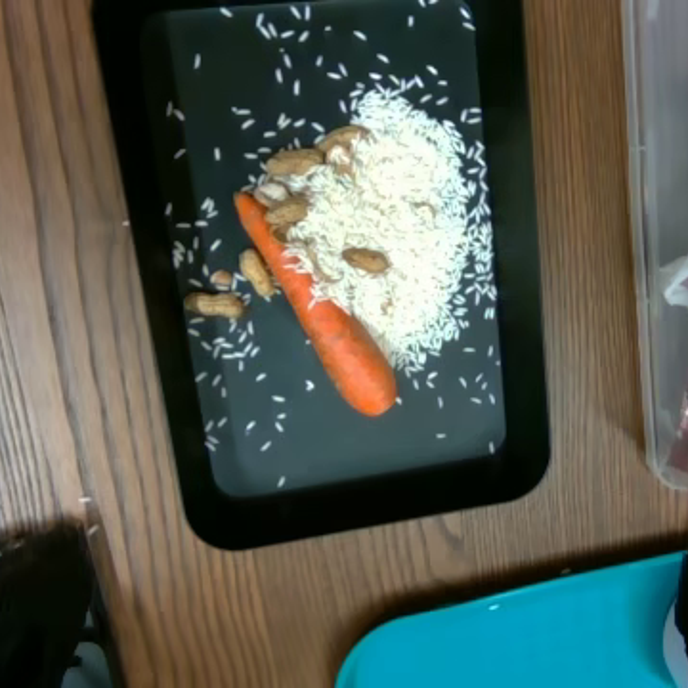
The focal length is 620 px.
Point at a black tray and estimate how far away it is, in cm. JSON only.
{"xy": [453, 451], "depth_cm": 35.3}
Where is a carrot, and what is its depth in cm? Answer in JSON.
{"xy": [356, 365], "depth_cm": 31.1}
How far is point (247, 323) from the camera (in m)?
0.319
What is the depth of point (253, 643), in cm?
35.6
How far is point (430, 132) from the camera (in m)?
0.315
